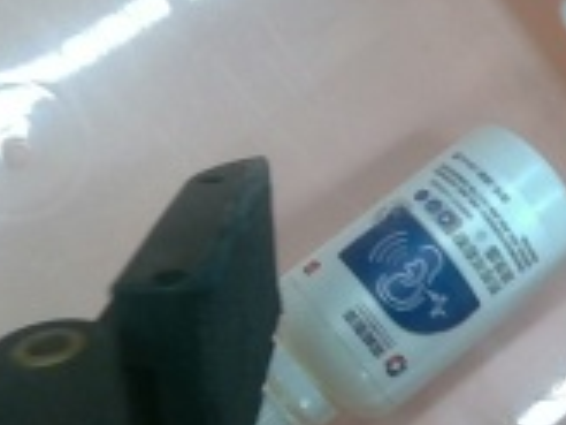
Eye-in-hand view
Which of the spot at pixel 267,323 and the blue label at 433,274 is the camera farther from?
the blue label at 433,274
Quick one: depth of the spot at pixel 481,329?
13.8cm
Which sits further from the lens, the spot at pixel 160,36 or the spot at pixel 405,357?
the spot at pixel 160,36
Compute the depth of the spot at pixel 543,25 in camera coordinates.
14.7cm
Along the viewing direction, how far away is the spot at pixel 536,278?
13.7cm
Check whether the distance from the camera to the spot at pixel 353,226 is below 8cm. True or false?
false
